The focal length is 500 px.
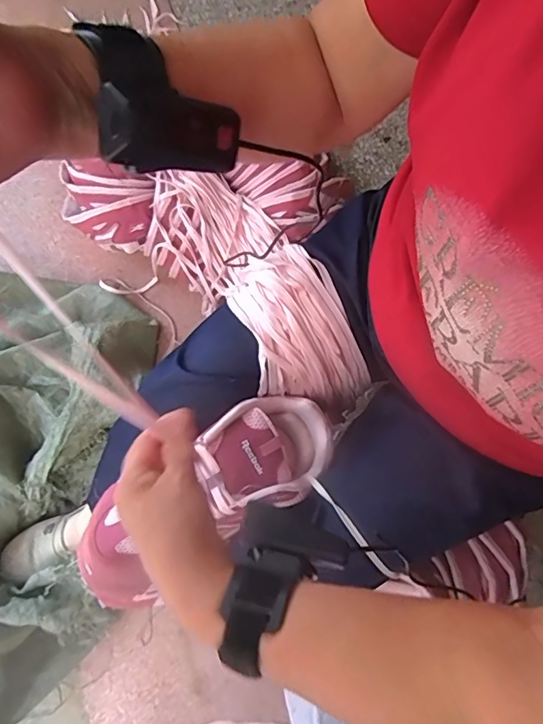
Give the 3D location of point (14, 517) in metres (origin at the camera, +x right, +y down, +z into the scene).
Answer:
(-0.409, 0.246, 0.842)

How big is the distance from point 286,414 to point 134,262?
60.5 centimetres

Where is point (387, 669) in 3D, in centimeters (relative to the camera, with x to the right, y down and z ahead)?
(5.4, 14.2, 23.7)

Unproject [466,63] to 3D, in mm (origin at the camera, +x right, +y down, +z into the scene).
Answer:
(88, -134, 212)

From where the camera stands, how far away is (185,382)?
0.51 m

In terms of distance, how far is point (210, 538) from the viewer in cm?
30.9

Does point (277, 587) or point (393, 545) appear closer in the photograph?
point (277, 587)

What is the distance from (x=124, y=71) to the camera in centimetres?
23.9

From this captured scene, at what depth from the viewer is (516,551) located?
0.60 meters

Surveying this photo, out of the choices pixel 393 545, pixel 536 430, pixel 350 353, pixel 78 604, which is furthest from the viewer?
pixel 78 604

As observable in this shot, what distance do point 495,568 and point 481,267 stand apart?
0.49 metres

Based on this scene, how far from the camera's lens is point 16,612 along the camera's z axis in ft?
2.50

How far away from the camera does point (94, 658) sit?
88.8cm

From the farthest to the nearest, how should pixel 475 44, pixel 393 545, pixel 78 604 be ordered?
pixel 78 604
pixel 393 545
pixel 475 44

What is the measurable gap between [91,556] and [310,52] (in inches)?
17.84

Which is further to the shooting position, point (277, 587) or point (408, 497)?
point (408, 497)

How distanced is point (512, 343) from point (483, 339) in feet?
0.05

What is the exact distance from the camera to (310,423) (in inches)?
19.83

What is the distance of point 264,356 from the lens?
49.8 centimetres

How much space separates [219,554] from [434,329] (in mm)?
185

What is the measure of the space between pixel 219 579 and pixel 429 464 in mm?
251

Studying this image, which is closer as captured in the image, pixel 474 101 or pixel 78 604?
pixel 474 101

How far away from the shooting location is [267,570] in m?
0.30
